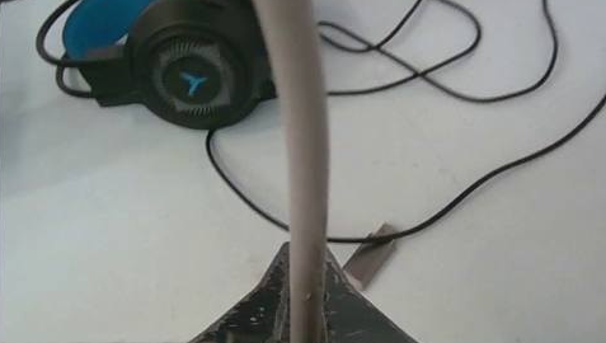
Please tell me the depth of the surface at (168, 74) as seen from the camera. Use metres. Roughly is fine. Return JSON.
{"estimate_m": 0.36}
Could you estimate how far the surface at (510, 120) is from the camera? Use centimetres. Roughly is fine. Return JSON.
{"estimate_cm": 40}
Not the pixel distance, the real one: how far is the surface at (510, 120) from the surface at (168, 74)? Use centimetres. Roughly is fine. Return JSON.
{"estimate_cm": 24}
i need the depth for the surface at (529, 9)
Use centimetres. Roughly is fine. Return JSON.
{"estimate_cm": 47}
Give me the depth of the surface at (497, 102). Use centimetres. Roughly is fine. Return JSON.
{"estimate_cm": 41}
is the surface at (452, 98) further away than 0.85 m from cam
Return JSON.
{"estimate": false}
